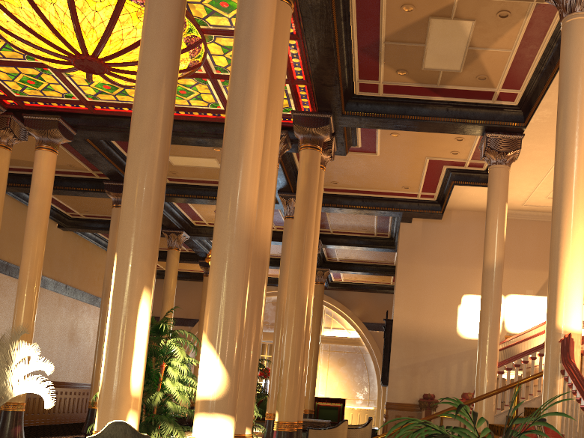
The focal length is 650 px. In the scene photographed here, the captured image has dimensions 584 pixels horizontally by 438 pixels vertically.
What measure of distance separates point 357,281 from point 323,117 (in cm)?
1621

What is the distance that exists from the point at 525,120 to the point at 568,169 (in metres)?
4.38

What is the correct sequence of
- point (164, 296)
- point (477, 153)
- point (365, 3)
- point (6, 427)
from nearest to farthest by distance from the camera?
point (365, 3)
point (6, 427)
point (477, 153)
point (164, 296)

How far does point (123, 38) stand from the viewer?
9.25m

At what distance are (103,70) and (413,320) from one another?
9.39 metres

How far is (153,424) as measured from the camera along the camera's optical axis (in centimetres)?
612

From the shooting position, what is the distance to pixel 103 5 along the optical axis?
8.83 metres

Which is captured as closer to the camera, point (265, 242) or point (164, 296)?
point (265, 242)

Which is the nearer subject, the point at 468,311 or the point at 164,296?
the point at 468,311

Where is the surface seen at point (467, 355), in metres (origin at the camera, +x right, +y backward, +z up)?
(4.36, -15.48, -3.31)

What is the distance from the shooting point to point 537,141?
12064mm

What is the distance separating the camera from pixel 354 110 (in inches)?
434

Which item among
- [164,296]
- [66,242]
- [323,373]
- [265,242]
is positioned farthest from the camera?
[323,373]

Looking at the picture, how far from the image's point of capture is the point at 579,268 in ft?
20.1

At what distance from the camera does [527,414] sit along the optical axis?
9595 millimetres

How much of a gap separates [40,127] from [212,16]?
4.65 meters

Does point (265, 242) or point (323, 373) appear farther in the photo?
point (323, 373)

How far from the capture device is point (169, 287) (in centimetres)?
1934

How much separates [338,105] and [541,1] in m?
3.56

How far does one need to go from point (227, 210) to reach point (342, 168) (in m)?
8.67

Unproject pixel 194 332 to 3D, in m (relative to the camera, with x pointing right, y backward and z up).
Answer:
(-4.03, -27.59, -4.76)

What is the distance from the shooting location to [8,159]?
12.7 meters

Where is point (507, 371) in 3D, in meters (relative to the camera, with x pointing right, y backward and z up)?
(3.53, -10.09, -2.45)
